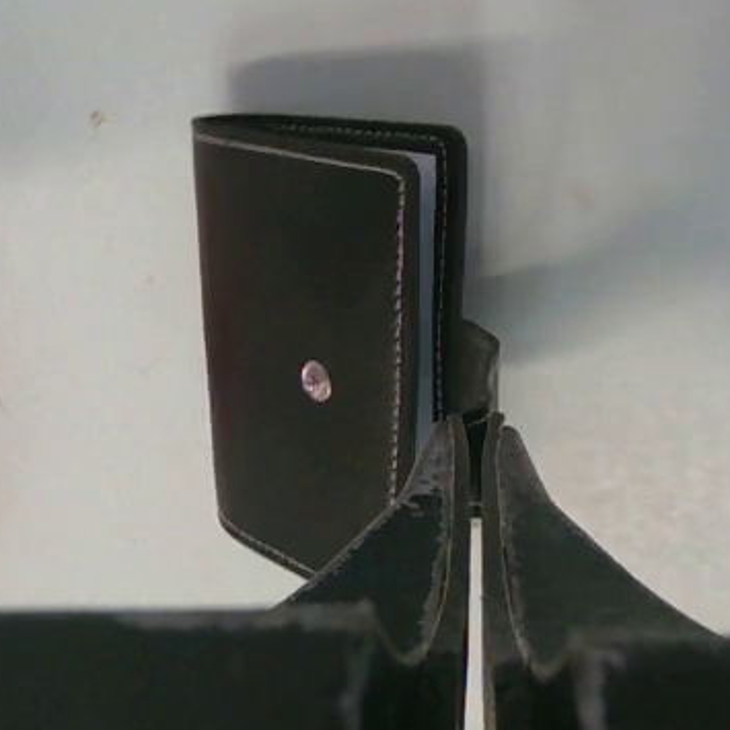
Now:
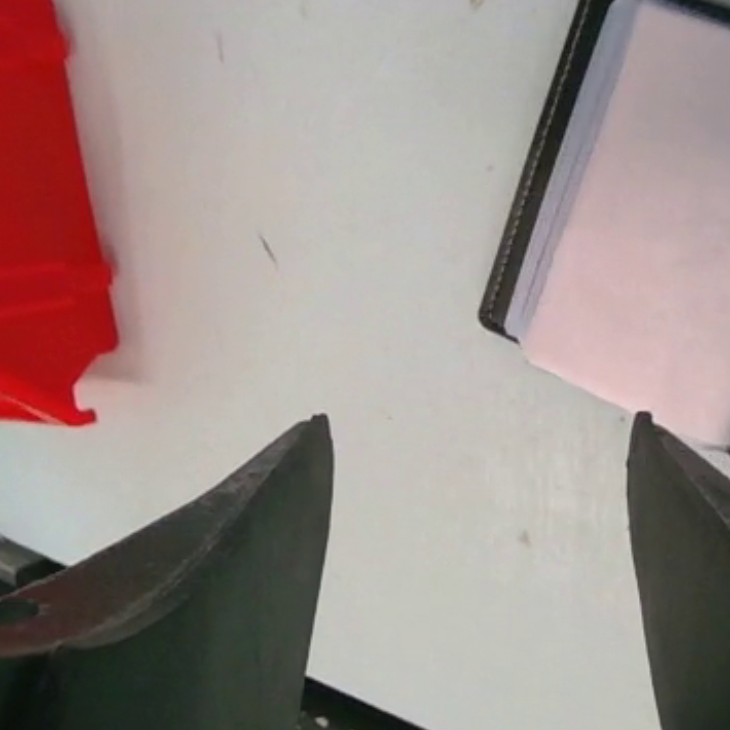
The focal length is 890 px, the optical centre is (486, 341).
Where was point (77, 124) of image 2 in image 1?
out of view
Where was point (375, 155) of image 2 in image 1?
[55, 283]
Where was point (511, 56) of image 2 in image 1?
[140, 167]
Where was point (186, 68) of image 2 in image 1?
out of view
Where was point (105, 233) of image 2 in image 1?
out of view
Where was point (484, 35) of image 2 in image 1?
[113, 151]
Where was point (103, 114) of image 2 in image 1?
out of view
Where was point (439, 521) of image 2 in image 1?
hidden
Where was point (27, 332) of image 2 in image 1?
out of view
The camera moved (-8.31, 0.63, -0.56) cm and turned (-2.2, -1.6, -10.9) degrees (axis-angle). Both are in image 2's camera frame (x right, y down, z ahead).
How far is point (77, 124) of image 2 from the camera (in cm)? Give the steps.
In image 1: out of view, so can't triangulate
Estimated depth ≈ 35.4 cm
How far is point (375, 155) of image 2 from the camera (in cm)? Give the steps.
In image 1: (55, 283)
Lens distortion: small
Without the rotation = (55, 283) rotated by (2.2, 1.6, 10.9) degrees = (105, 172)
Parallax in x = 105 − 375 = -270 px
Pixels from centre = 105 − 486 = -381 px
Depth = (focal length × move right − pixels from centre × move ahead) ÷ parallax = (890 × (-8.31) − (-381) × (-0.56)) ÷ (-270) = (-7395.9 − 213.36) ÷ (-270) = -7609.26 ÷ (-270) = 28.2 cm
